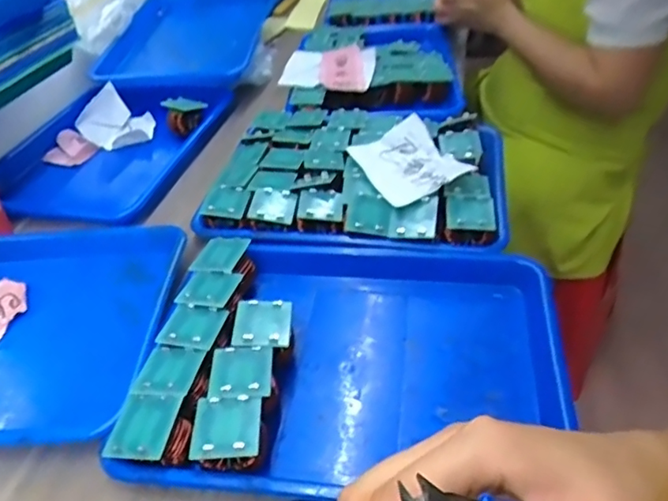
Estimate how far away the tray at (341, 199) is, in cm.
62.3
